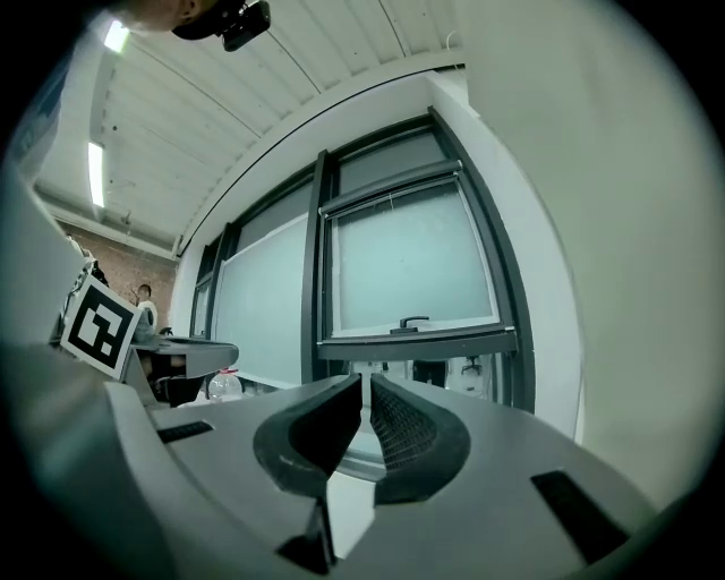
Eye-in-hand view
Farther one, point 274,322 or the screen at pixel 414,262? Point 274,322
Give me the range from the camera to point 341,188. 124.2 centimeters
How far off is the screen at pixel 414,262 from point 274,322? 96.9 centimeters
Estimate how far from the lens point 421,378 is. 65.0 centimeters
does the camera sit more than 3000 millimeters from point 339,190 No
